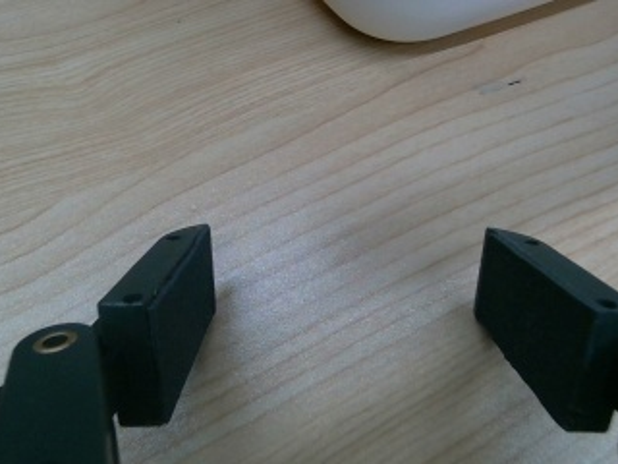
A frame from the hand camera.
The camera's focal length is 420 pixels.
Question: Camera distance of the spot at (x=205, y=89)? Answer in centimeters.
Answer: ~14.5 centimetres.

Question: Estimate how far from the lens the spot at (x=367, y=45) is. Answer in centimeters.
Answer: ~15.7 centimetres.

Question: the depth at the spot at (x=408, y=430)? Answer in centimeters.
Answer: ~9.4 centimetres.

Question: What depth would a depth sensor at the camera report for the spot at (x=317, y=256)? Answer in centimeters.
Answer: ~11.5 centimetres.

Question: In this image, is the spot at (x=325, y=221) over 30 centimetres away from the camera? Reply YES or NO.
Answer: NO.

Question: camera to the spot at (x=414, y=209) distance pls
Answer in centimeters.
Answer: ~12.3 centimetres.

